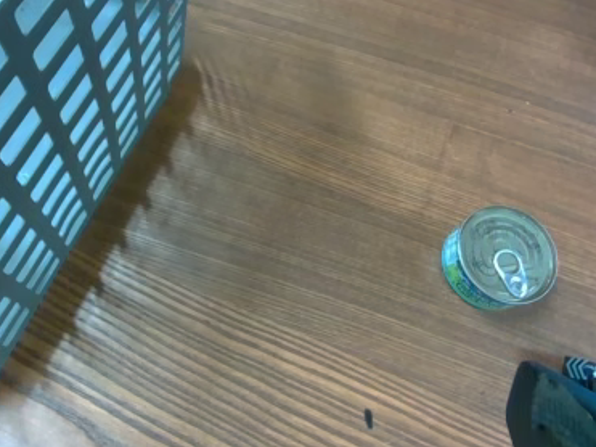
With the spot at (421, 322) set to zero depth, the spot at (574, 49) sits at eleven centimetres.
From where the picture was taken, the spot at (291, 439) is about thirty-six centimetres away.
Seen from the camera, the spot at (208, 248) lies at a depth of forty centimetres.
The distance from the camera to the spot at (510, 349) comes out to forty-one centimetres.
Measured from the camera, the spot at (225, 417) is thirty-six centimetres away.
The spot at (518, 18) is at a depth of fifty-two centimetres.
